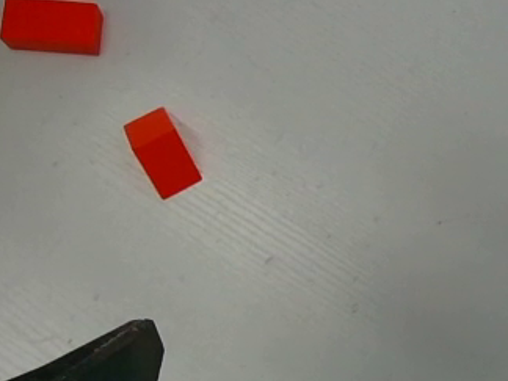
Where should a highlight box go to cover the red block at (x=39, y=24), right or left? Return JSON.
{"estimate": "left"}
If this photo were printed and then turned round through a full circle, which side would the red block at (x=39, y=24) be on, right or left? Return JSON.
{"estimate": "left"}
